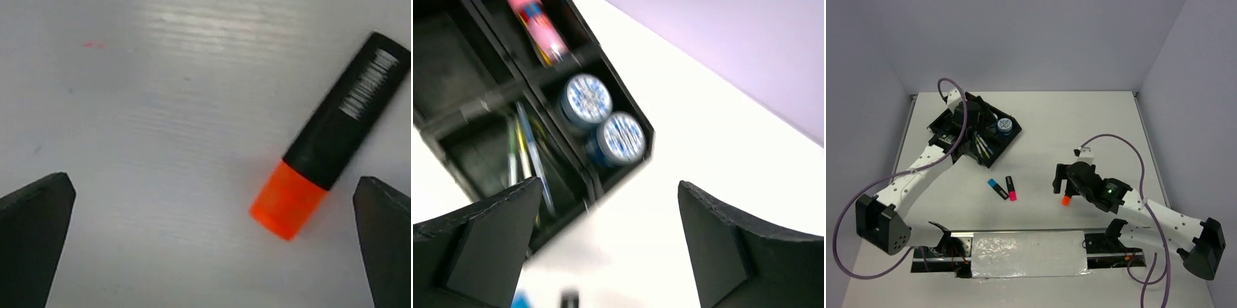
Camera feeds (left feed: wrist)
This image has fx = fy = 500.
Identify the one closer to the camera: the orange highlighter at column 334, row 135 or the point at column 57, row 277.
Closer: the orange highlighter at column 334, row 135
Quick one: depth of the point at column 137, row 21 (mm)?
I'd say 258 mm.
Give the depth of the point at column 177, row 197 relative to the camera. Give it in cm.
Estimated at 26.7 cm.
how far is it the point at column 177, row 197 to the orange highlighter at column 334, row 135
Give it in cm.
approx 9.1 cm
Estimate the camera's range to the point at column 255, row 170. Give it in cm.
The depth is 25.1 cm.
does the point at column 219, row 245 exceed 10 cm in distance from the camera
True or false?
True.
